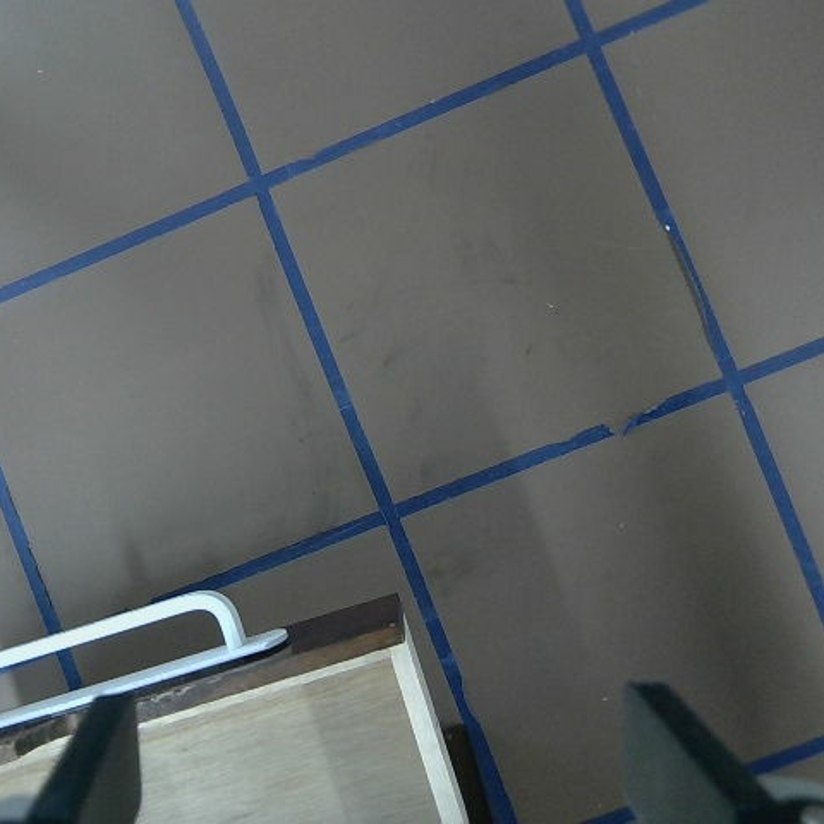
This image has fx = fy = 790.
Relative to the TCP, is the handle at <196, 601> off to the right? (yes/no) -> No.
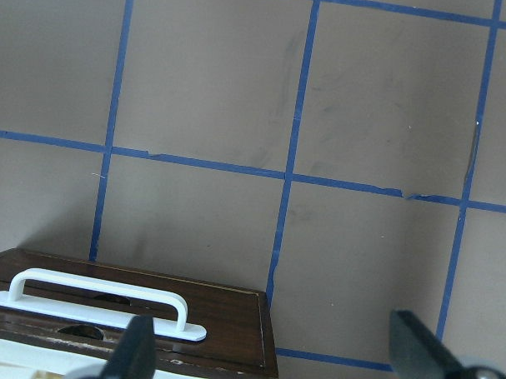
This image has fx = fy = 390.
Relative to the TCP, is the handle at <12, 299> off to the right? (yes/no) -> No.
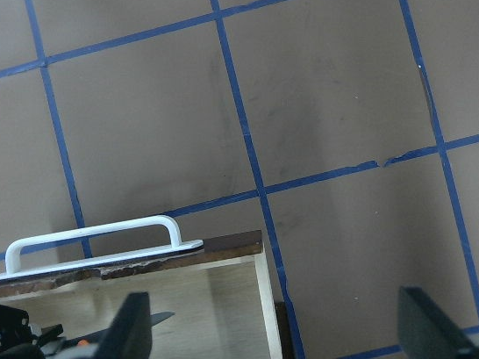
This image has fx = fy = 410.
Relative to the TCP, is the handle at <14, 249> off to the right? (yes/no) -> No.
